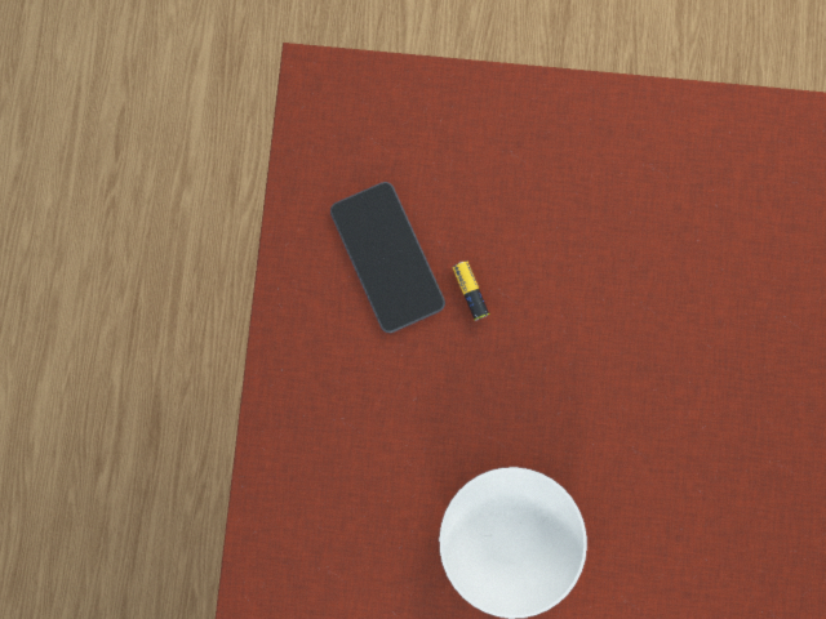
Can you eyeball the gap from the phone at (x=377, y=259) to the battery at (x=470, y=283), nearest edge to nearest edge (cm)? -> approx. 2 cm
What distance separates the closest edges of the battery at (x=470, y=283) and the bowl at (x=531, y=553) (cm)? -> approx. 16 cm
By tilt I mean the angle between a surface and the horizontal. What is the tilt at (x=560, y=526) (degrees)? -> approx. 45°
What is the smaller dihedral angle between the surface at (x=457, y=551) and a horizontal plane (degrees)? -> approx. 48°
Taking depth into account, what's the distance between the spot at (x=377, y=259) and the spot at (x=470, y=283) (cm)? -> approx. 11 cm
